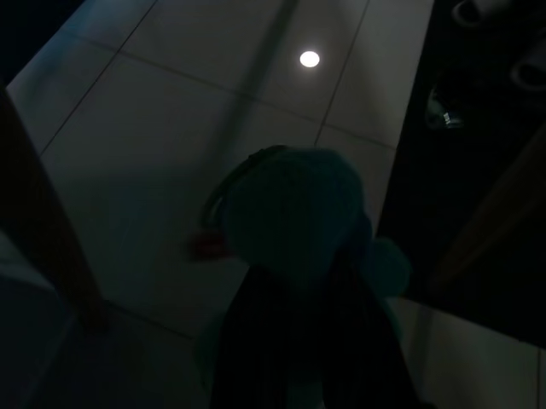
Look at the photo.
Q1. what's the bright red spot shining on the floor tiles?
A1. the bright spot on the tiles is white, not red, and looks like a light reflection.

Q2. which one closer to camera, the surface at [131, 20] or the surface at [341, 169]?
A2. The surface at [341, 169]

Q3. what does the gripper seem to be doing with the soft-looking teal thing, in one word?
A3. grasping

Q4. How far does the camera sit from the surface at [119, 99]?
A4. Around 846 millimeters

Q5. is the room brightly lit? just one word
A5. no

